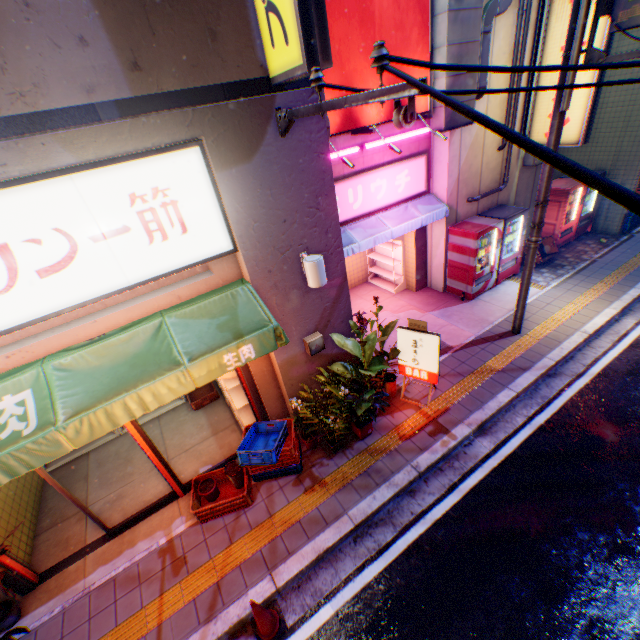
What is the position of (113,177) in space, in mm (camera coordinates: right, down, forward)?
(-2169, -1497, 3361)

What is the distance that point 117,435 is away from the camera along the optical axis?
7.38 meters

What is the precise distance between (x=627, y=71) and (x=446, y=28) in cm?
765

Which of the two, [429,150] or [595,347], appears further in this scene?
[429,150]

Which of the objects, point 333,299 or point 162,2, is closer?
point 162,2

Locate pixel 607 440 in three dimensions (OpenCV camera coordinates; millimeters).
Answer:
(5026, 2106, 5594)

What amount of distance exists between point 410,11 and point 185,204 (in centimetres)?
571

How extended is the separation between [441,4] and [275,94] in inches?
191

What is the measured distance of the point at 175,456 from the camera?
6.64 m

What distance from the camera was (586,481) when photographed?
16.8ft

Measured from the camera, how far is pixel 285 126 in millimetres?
3756

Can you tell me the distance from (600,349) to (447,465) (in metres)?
4.84

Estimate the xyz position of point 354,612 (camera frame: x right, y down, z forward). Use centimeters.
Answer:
(46, 391, 428)

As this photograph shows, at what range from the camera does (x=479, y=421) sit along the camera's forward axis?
6.09 metres

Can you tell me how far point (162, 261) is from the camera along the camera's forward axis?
3.92 m

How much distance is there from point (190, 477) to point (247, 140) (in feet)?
19.4

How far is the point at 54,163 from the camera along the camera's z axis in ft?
9.84

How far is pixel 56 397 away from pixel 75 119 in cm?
278

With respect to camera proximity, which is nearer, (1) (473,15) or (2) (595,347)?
(1) (473,15)

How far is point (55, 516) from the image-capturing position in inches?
235

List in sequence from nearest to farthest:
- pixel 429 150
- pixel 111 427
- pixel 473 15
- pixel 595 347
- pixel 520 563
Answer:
pixel 111 427 < pixel 520 563 < pixel 473 15 < pixel 595 347 < pixel 429 150

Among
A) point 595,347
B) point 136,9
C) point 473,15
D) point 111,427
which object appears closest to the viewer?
point 136,9

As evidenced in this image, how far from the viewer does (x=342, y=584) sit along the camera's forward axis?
455cm
